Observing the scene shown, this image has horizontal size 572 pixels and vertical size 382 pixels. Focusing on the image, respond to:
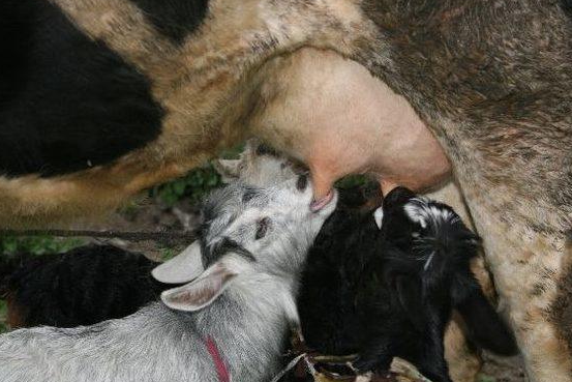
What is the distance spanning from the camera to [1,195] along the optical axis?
4.34 meters

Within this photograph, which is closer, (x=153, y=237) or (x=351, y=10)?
(x=351, y=10)

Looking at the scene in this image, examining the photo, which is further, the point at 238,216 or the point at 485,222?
the point at 238,216

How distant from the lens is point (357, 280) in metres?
4.76

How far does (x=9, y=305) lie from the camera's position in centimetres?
525

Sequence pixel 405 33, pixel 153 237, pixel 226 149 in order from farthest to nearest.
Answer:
pixel 153 237
pixel 226 149
pixel 405 33

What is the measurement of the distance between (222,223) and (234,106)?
2.30 ft

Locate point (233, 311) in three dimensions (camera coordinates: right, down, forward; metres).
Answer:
(-0.24, 0.54, 4.56)

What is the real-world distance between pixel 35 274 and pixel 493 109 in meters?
2.52

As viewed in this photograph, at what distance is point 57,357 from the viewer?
408cm

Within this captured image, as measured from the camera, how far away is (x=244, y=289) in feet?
15.3

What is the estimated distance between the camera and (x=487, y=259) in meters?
4.23

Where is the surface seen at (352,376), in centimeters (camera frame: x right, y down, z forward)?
(29, 81, 445)

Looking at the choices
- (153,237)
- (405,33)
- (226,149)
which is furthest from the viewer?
(153,237)

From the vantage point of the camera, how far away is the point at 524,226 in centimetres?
400

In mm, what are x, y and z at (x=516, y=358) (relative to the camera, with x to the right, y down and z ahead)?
(992, 721, 4374)

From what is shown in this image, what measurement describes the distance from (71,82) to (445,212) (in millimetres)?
1733

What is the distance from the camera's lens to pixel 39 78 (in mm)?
4004

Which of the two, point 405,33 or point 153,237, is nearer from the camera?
point 405,33

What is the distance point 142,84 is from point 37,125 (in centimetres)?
45

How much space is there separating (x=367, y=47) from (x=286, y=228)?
3.69ft

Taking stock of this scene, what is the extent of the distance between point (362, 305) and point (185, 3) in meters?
1.58

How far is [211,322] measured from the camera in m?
4.47
